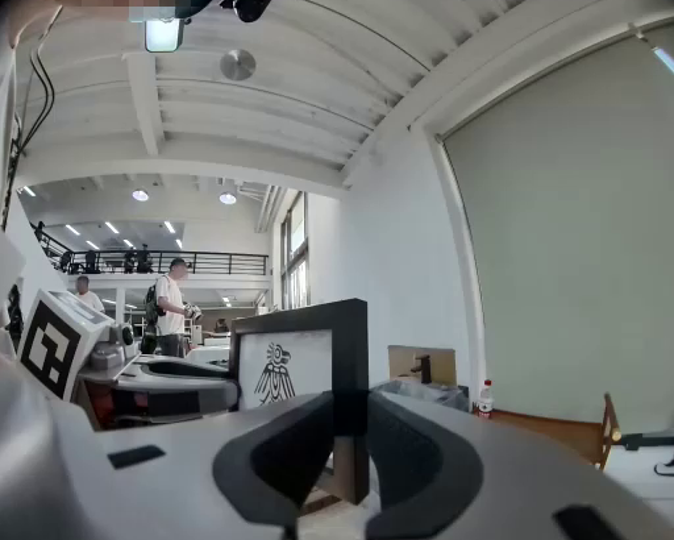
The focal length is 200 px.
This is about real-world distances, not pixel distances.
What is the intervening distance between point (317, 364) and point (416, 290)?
54.02 inches

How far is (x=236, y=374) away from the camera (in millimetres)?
149

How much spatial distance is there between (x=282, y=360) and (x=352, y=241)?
7.063ft

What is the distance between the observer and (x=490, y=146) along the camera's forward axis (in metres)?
1.054

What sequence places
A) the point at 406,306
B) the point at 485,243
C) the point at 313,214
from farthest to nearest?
1. the point at 313,214
2. the point at 406,306
3. the point at 485,243

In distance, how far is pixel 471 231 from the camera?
1.181m

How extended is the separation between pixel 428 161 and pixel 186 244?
24.866 feet

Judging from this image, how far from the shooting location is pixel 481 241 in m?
1.117

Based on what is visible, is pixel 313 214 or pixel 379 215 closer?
pixel 379 215

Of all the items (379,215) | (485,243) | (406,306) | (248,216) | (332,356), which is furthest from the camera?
(248,216)

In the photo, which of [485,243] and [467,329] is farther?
[485,243]

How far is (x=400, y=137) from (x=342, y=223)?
116.5 centimetres

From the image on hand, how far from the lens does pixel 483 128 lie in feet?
3.563

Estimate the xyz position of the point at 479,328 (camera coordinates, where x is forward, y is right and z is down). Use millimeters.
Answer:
(1016, 877, 343)

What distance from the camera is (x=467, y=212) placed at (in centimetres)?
121.8

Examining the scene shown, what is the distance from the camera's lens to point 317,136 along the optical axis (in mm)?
1893

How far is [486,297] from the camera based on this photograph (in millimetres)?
1046

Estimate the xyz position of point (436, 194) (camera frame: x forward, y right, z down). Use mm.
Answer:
(1251, 671, -534)

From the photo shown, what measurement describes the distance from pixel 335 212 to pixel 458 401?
2.486 meters

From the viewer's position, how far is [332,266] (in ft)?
8.676

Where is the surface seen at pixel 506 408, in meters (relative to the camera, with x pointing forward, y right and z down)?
(0.775, 1.009, 0.806)

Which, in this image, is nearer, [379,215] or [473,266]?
[473,266]

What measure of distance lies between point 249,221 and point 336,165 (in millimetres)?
5977
